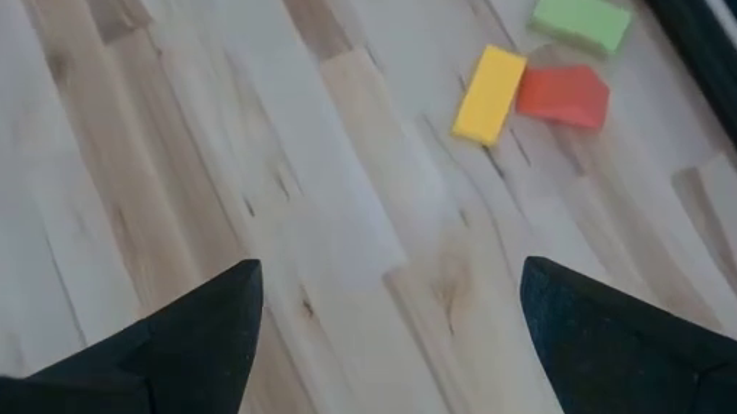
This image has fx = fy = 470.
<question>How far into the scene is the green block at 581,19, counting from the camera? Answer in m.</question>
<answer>0.315 meters</answer>
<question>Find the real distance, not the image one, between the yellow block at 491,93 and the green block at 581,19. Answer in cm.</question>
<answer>7.9 centimeters</answer>
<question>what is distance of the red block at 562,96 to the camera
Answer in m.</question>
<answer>0.306 meters</answer>
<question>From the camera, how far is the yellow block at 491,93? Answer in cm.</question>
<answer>31.0 centimeters</answer>
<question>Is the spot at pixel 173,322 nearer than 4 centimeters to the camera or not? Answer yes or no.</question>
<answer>no</answer>
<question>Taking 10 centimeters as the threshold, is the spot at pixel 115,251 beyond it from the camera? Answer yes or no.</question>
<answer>yes</answer>
